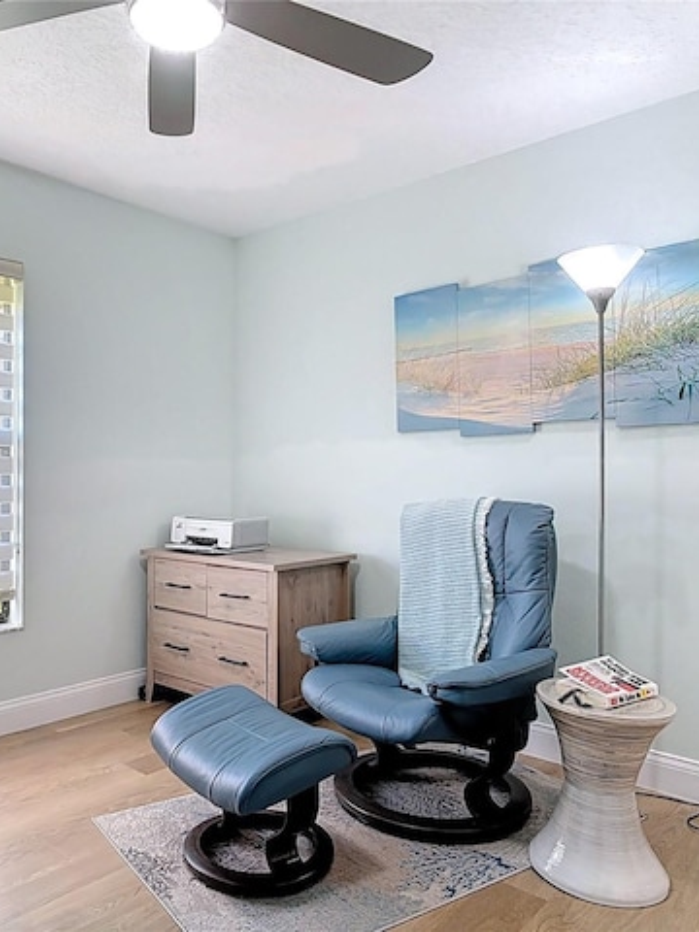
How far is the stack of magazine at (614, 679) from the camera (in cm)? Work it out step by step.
Endpoints: (558, 670), (658, 694)
Actual size ≈ 28.5 cm
Apparent size = √((658 − 558)² + (694 − 670)²) = 103 px
Focal length ≈ 770 px
Depth = focal length × actual size / apparent size = 770 × 28.5 / 103 = 213.1 cm
